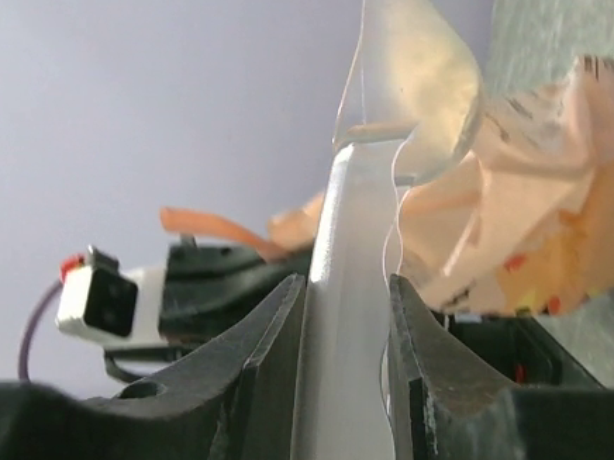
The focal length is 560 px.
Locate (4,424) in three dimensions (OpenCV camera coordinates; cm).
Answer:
(-1.8, 1.1, 3.5)

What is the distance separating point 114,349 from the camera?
1.367 feet

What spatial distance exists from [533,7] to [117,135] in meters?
0.585

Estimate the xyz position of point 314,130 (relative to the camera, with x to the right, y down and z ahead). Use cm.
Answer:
(1.2, -14.7, 81.3)

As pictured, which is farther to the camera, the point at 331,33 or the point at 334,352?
the point at 331,33

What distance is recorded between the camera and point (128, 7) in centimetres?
79.5

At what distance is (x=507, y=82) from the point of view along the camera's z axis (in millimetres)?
659

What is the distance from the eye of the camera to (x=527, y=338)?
1.721ft

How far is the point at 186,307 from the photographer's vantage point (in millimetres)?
366

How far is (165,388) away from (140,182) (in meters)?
0.797

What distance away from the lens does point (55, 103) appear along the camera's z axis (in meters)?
0.821

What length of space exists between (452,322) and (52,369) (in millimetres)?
627

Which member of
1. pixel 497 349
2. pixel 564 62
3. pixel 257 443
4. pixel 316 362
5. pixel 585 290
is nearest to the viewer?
pixel 257 443

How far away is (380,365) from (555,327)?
42.4 centimetres

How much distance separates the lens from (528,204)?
275 mm

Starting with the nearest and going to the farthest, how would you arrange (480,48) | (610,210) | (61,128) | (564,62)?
(610,210) → (564,62) → (480,48) → (61,128)

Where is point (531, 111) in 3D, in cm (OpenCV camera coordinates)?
(12.7, -6.7, 30.0)

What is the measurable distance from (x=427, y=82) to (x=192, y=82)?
2.255 ft

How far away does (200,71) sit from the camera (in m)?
0.806

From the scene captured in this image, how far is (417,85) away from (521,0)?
54.5 cm

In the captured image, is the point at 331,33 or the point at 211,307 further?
the point at 331,33

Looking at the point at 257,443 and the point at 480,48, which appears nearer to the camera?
the point at 257,443

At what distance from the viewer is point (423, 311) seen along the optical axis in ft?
0.371
